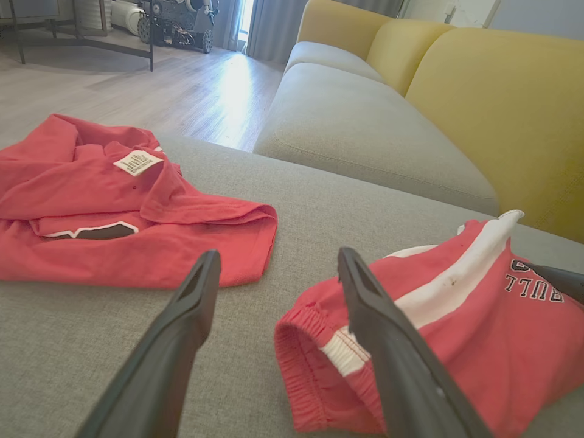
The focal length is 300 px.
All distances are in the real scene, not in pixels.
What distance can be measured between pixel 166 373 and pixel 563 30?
1602mm

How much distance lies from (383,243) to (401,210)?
0.102 m

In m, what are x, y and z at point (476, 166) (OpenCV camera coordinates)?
(0.511, -0.145, 0.844)

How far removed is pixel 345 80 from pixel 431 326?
1.196m

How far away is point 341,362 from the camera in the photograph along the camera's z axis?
0.500 feet

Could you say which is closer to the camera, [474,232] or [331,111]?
[474,232]

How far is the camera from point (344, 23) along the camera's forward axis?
251.2cm

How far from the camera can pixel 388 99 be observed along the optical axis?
3.643 feet

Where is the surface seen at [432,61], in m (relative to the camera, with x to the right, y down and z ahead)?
(0.610, -0.688, 1.333)

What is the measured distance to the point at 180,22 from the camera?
279.8 centimetres

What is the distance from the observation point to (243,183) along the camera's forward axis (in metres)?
0.354

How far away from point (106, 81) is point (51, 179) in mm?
1797

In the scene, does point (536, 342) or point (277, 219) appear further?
point (277, 219)

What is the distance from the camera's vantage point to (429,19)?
2314 mm

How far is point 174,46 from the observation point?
282.3cm

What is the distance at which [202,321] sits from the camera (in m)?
0.081

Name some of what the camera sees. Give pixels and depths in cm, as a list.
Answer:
- elastic waistband (314, 328): 15.8 cm

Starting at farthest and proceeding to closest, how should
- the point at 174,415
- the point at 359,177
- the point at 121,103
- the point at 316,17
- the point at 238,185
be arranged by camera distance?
the point at 316,17 → the point at 121,103 → the point at 359,177 → the point at 238,185 → the point at 174,415
